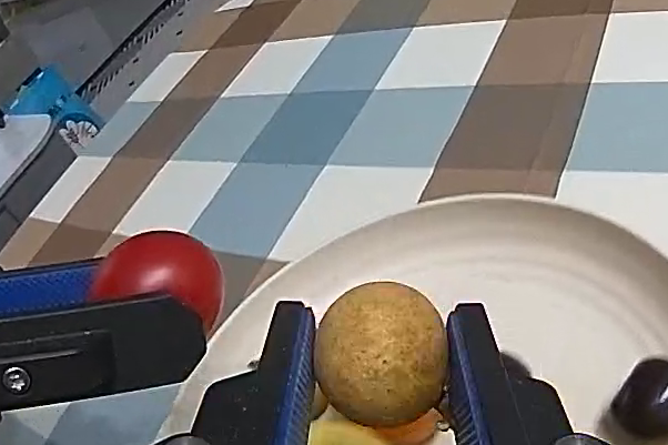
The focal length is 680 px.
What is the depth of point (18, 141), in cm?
93.9
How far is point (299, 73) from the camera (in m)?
0.52
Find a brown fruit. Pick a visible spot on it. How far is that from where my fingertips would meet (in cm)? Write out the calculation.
Where the fingertips would meet: pixel (383, 346), depth ≈ 12.9 cm
Brown fruit: pixel (382, 354), depth ≈ 11.9 cm
Ahead = object depth - fingertip depth = 11.9 - 12.9 = -1.0 cm
Right of the fingertips ≈ 0.0 cm
Down from the fingertips ≈ -0.1 cm
Straight-line distance = sqrt(ahead^2 + right^2 + down^2) = sqrt((-1.0)^2 + 0.0^2 + (-0.1)^2) = 1.0 cm
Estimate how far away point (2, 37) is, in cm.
189.7
